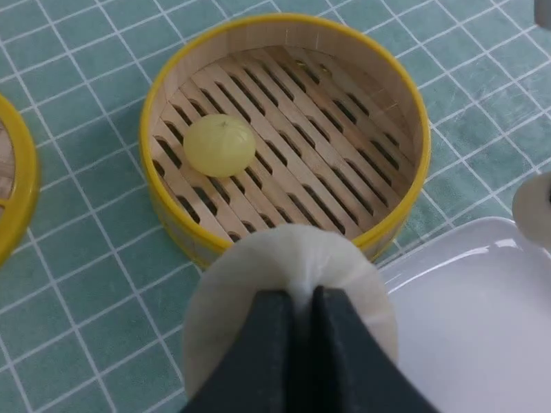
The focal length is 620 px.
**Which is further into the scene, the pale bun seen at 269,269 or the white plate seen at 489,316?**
the white plate

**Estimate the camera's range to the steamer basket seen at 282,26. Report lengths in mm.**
537 millimeters

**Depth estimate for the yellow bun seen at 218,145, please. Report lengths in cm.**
47.4 centimeters

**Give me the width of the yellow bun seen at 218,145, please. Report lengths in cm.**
5.7 centimeters

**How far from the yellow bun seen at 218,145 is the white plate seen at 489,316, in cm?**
24.4 centimeters

